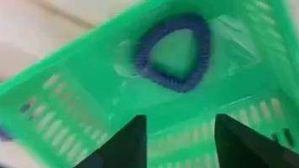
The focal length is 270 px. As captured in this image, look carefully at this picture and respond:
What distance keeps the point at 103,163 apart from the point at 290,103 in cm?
13.2

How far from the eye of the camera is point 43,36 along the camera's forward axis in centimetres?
18.3

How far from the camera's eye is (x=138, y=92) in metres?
0.195

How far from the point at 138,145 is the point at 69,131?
115mm

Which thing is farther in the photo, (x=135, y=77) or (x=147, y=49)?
(x=135, y=77)

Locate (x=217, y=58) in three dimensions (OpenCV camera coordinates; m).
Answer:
(0.043, -0.016, 0.169)

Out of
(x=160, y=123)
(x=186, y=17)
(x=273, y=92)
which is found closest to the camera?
(x=186, y=17)

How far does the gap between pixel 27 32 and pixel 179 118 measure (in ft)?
0.395

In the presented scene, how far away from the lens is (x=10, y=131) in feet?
0.497

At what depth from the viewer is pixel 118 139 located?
0.081 meters

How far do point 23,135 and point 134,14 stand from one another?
0.098 metres

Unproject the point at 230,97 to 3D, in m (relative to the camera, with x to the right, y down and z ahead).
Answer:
(0.055, 0.009, 0.183)

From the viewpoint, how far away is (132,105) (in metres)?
0.203

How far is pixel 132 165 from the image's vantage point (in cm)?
7.1

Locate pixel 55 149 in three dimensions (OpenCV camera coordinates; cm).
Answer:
(-5.7, 4.0, 16.9)

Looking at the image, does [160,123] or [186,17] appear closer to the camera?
[186,17]

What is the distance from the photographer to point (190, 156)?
185 millimetres

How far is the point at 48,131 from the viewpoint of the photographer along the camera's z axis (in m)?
0.168

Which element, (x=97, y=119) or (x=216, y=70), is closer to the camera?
(x=216, y=70)

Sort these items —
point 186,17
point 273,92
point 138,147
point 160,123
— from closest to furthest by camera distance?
point 138,147 < point 186,17 < point 273,92 < point 160,123

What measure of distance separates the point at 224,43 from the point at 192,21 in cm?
2.6

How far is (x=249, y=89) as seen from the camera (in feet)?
0.581

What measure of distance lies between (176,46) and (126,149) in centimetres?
10.5
